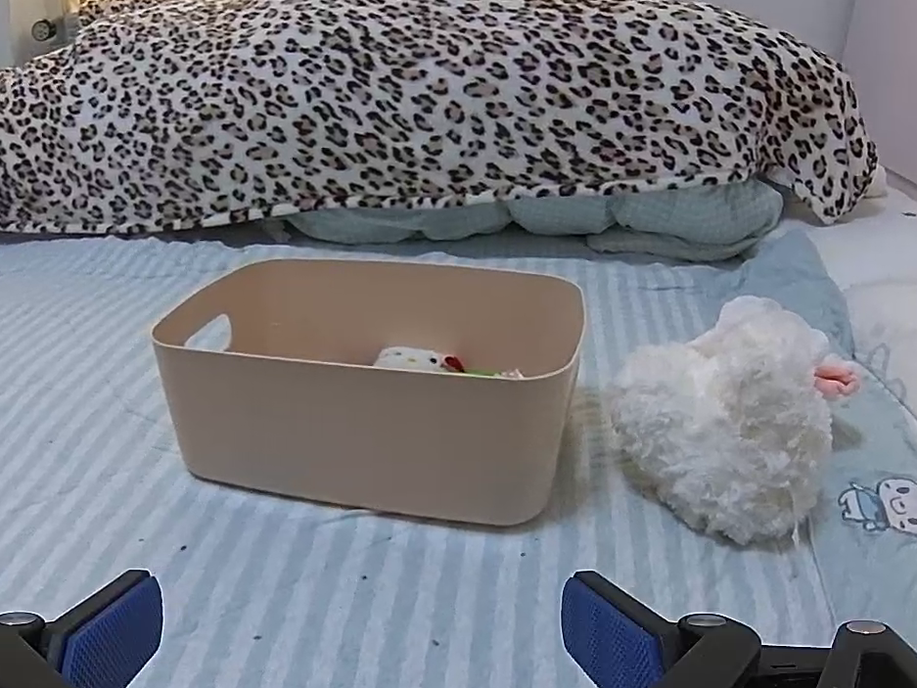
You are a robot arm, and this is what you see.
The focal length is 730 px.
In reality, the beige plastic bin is 10.7 inches wide.
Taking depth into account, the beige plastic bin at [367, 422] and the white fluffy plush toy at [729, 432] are 9.2 inches apart.
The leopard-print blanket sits 33.7 inches from the camera.
